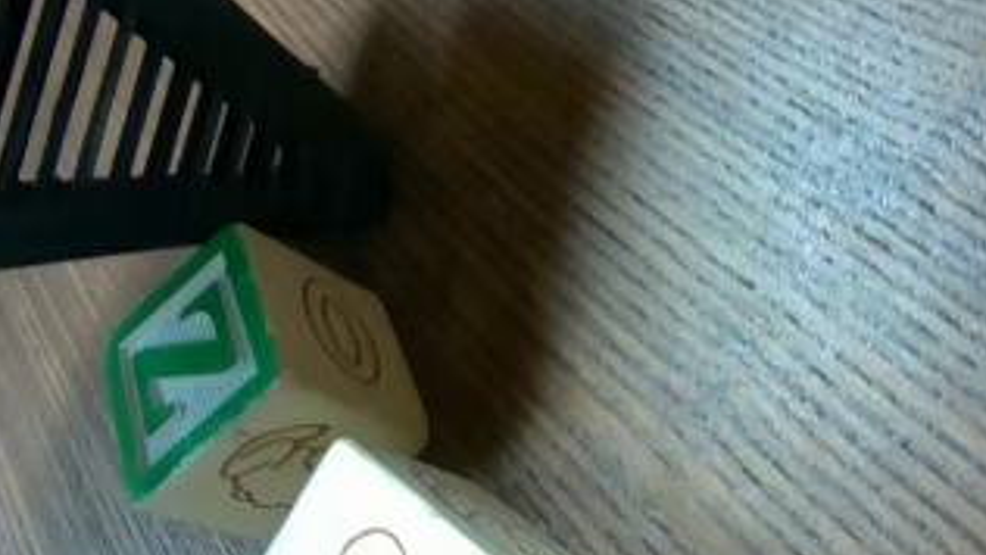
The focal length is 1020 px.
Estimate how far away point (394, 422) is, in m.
0.14
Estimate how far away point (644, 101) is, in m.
0.14
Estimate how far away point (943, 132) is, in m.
0.12
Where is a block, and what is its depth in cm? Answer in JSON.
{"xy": [260, 369], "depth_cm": 12.4}
